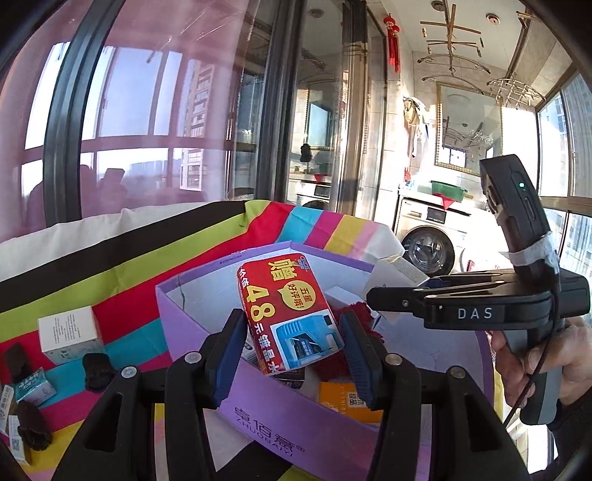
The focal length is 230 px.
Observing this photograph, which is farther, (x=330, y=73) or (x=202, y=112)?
(x=330, y=73)

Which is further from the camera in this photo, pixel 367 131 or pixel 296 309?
pixel 367 131

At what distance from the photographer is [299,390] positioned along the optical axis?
226mm

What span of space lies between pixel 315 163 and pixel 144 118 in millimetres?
2224

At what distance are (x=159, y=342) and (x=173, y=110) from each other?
1.564 feet

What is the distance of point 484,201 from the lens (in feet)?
4.933

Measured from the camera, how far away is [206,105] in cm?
45.8

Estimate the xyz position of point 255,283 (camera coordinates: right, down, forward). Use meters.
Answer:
(-0.019, 0.014, 0.113)

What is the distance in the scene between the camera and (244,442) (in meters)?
0.158

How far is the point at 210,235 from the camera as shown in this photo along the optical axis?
1.366ft

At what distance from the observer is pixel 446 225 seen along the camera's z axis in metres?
1.404

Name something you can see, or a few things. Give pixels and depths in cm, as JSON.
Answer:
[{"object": "red packet", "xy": [291, 315], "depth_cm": 10.7}]

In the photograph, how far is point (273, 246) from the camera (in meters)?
0.355

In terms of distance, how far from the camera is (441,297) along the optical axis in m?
0.110

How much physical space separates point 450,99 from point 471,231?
1510mm

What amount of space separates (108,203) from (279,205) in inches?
14.54

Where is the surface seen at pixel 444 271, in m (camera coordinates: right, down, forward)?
(1.148, 0.122, 1.442)
